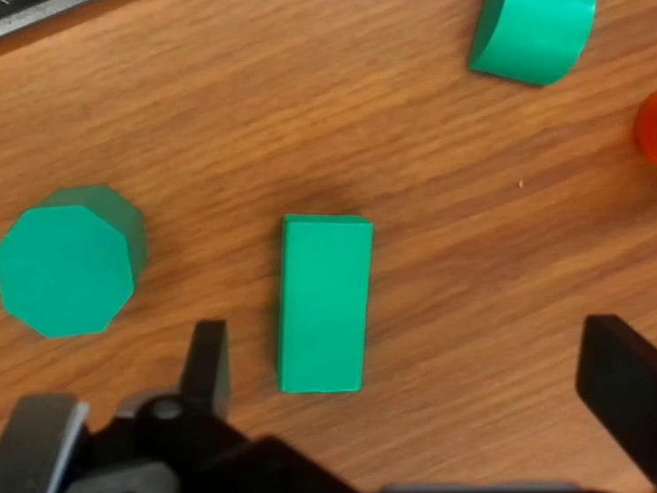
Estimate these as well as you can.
Estimate the distance from the camera to the surface at 299,316. Reply in plain English. About 226 mm from the camera.
So how far is the surface at 299,316 from the surface at 111,455? Reply in plain English. Estimated: 123 mm.
Work out which of the surface at 123,389 and the surface at 111,455 is closer to the camera. Reply in plain English. It looks like the surface at 111,455 is nearer.
Estimate the distance from the camera to the surface at 429,381. Reply in plain English. Close to 263 mm.
